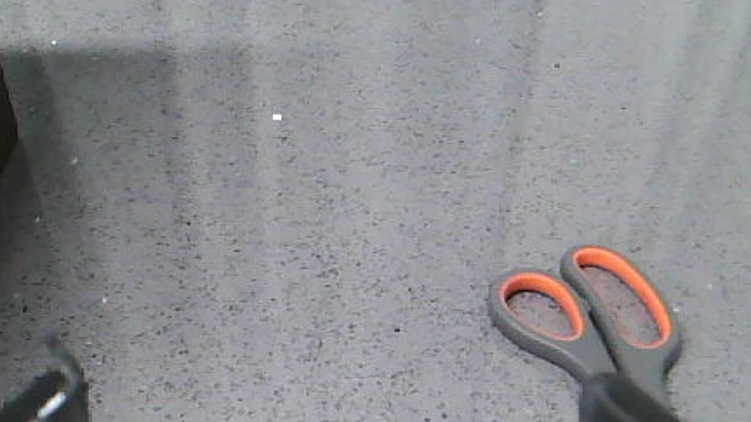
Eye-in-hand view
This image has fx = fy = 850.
How far should the jaws open to grab the scissors @ [600, 346]?
A: 83 millimeters
B: 168 millimeters
Answer: A: 83 millimeters
